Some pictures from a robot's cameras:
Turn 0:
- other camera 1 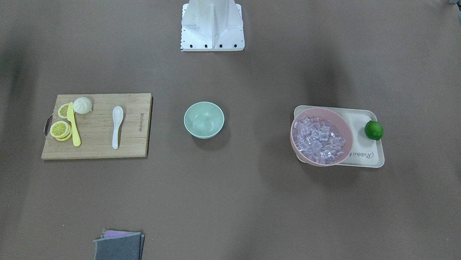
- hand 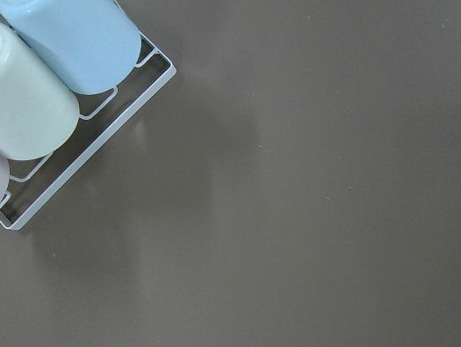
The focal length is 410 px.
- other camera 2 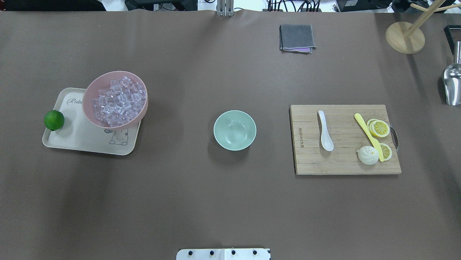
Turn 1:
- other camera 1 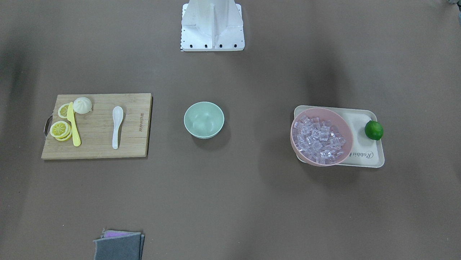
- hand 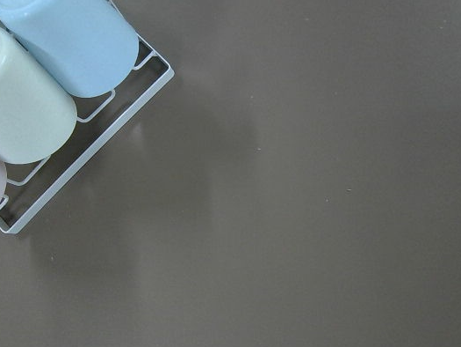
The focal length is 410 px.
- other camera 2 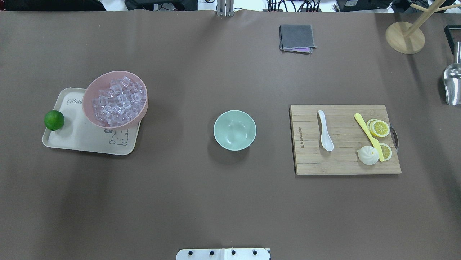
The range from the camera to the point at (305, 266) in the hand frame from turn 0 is 357 millimeters.
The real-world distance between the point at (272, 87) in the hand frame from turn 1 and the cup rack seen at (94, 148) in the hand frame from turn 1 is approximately 185 millimeters.
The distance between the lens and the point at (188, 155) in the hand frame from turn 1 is 395 millimeters.
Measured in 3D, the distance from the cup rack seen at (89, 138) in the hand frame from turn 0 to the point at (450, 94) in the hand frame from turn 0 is 346 millimeters.
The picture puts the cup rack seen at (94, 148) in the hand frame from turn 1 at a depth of 407 millimeters.
